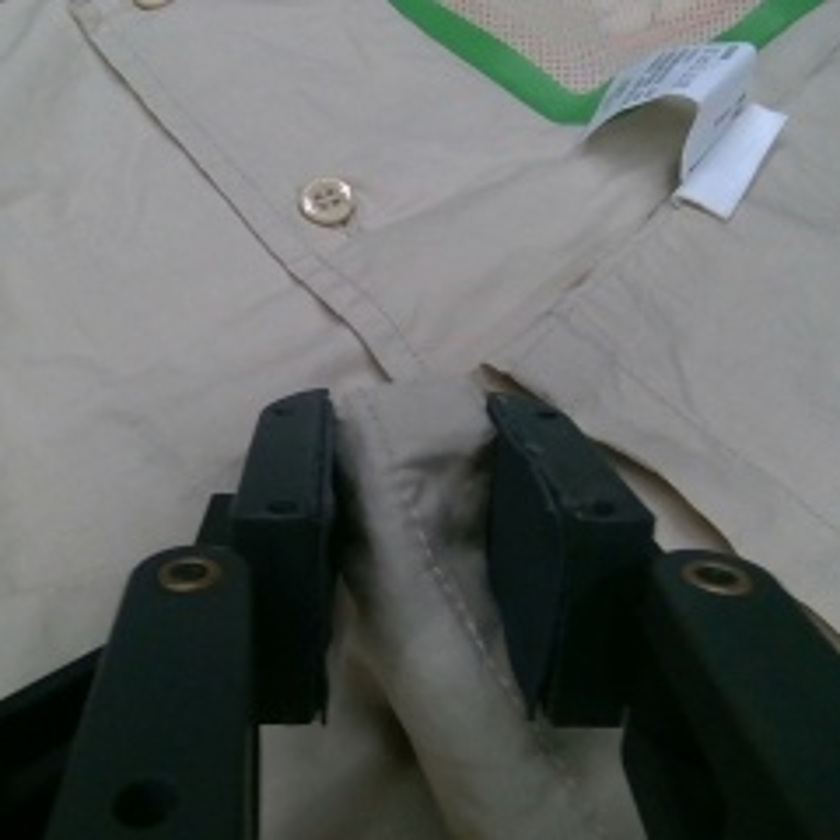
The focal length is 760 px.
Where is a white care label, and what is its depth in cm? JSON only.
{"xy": [701, 75], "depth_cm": 13.5}
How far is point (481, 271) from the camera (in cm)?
13.5
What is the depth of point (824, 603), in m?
0.105
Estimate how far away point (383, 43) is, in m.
0.168
